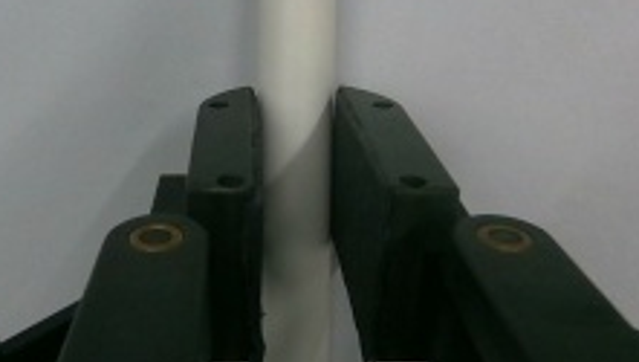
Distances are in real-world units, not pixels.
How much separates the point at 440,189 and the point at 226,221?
0.026m

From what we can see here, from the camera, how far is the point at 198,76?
110 millimetres

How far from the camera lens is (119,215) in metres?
0.108

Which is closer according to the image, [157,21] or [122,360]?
[122,360]

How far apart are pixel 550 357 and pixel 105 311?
4.1 cm

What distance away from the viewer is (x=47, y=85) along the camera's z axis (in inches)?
4.28

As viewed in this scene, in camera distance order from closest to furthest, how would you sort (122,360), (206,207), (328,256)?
(122,360)
(206,207)
(328,256)

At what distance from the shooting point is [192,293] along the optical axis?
2.49 inches

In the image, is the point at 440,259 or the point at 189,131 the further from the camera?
the point at 189,131

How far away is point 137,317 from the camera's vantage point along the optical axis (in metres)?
0.059

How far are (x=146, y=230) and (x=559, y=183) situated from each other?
72 millimetres

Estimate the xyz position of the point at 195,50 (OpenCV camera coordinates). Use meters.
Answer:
(-0.022, -0.023, 0.110)

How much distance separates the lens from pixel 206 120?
9.0cm

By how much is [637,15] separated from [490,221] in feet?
0.189

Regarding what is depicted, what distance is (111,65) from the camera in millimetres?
109

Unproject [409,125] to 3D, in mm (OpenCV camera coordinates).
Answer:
(12, -8, 88)

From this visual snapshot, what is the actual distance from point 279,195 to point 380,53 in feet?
0.110

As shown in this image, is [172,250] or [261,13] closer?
[172,250]

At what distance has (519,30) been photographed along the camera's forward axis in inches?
4.39

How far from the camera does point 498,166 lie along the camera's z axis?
0.363ft

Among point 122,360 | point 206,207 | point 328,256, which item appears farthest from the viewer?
point 328,256

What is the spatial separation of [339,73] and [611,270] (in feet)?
0.185

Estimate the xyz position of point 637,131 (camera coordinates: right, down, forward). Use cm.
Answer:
(5.3, -0.8, 11.1)
